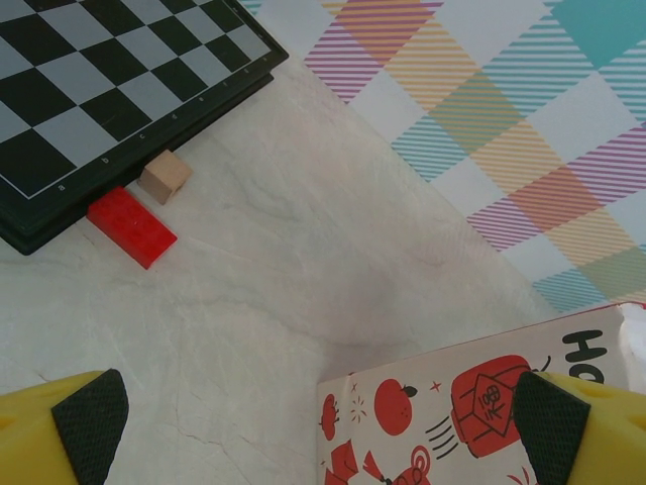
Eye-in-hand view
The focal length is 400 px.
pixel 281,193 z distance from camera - 44.4 cm
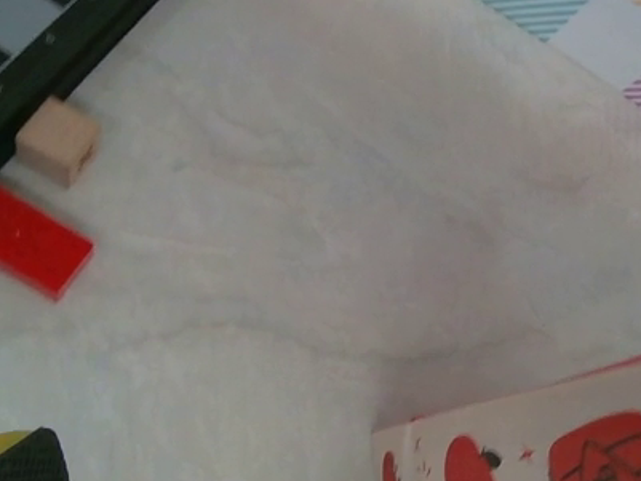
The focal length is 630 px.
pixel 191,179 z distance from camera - 38.1 cm
